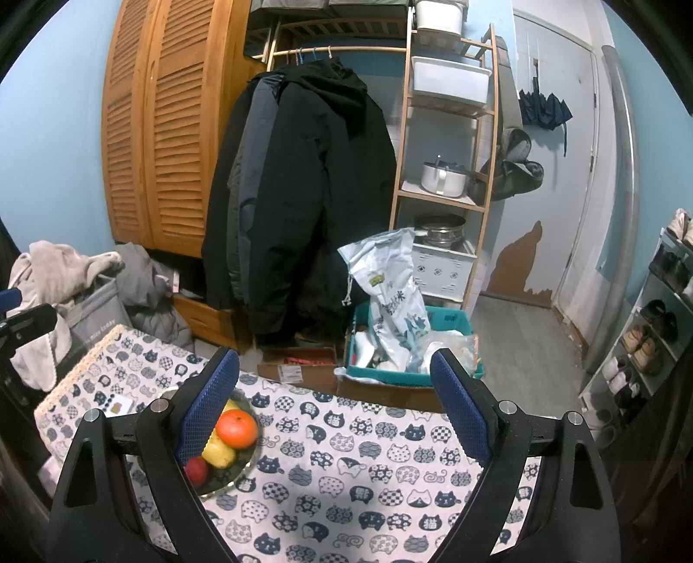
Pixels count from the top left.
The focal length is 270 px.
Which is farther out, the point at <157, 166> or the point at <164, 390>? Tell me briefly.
The point at <157, 166> is deeper.
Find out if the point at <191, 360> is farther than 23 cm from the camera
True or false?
True
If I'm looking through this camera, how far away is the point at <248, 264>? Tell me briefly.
69 cm from the camera.
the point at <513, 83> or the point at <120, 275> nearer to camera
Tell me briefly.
That would be the point at <513, 83>.
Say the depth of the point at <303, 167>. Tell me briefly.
The depth is 60 cm.
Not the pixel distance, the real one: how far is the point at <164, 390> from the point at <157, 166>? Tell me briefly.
~75 cm
